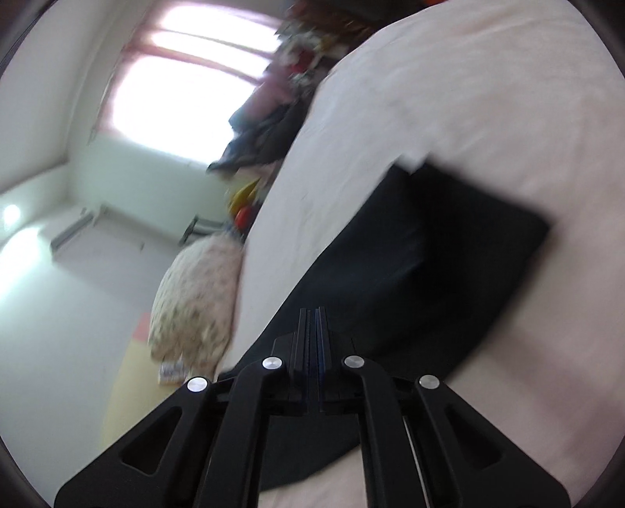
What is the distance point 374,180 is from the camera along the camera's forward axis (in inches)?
10.35

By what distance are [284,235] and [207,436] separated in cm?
53.1

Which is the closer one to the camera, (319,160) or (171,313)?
(319,160)

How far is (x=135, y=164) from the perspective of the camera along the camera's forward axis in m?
1.97

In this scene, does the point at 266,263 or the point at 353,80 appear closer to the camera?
the point at 353,80

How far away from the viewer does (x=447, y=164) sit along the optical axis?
0.16 metres

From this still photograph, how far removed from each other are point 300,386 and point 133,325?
1978 millimetres

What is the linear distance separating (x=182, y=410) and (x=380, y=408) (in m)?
0.06

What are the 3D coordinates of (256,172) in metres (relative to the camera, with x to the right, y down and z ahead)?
(-0.548, -0.790, 2.210)

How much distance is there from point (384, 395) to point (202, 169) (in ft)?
8.43

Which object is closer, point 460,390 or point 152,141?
point 460,390

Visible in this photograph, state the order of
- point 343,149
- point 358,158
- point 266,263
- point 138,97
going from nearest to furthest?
point 358,158
point 343,149
point 266,263
point 138,97

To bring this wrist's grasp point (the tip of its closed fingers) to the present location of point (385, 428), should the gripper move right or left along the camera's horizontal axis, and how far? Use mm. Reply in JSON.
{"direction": "right", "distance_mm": 18}

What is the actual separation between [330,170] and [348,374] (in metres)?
0.40

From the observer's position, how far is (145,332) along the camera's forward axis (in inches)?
53.28

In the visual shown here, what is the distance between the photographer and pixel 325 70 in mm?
1499

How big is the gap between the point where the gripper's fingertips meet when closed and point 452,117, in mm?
199

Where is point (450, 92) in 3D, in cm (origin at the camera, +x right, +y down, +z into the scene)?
(13.3, -15.7, 16.5)

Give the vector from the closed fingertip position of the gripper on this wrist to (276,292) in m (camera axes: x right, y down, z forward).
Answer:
(-0.077, 0.042, 0.365)

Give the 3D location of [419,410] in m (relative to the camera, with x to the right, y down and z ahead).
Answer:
(0.033, 0.048, 0.058)

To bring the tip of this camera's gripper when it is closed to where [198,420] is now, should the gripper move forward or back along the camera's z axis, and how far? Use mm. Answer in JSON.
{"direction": "back", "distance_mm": 78}

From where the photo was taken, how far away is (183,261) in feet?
3.47

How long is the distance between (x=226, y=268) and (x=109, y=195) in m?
2.33

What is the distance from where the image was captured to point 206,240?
1.21 meters

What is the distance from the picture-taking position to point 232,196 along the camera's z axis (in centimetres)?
193.3

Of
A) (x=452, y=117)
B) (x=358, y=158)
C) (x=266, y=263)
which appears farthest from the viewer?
(x=266, y=263)

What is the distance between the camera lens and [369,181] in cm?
27.2
